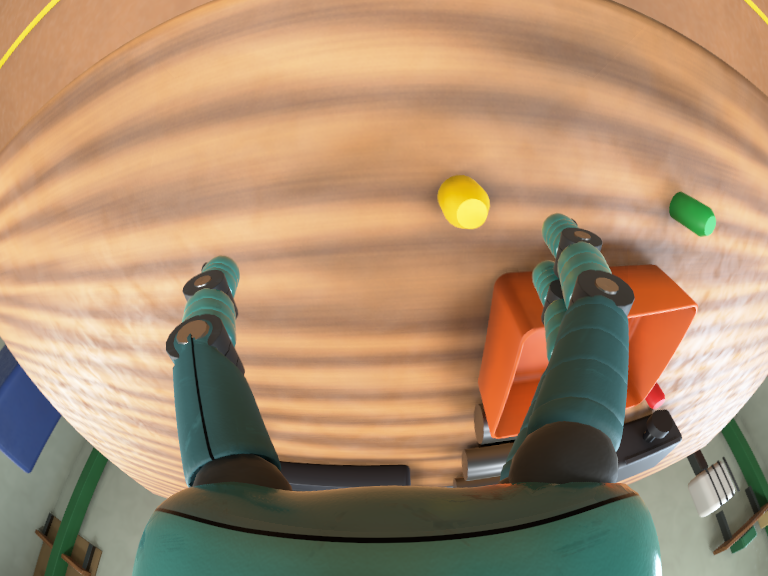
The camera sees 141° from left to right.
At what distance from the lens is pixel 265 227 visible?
0.183 meters

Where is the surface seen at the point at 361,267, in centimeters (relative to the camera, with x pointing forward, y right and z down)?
(19.9, -1.4, -1.3)

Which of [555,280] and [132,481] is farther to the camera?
[132,481]

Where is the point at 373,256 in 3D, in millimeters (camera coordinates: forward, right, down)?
(195, -7, -20)

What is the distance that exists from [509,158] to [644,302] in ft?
0.424

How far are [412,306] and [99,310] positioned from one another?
31.4cm

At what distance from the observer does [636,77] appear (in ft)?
0.386

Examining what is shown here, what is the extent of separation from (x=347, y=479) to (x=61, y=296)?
0.417 m

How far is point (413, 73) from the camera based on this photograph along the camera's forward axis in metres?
0.134

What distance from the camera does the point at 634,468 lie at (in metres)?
0.304

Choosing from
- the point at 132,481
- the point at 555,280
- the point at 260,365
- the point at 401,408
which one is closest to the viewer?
the point at 555,280

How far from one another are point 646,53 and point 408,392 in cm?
33.0

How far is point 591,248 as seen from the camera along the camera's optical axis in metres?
0.085

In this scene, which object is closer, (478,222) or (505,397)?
(478,222)

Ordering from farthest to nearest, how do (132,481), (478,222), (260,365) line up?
(132,481) > (260,365) > (478,222)

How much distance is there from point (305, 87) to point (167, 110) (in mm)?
91

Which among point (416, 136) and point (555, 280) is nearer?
point (555, 280)

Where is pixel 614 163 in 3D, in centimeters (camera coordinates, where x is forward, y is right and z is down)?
(15.3, 15.0, -8.1)

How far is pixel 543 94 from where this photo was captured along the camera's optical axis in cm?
13.5

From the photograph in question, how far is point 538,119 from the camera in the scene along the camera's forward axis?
0.143 meters

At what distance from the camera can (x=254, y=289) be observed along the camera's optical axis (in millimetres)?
209

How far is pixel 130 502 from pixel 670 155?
408.0cm

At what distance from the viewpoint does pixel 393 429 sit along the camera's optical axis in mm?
310
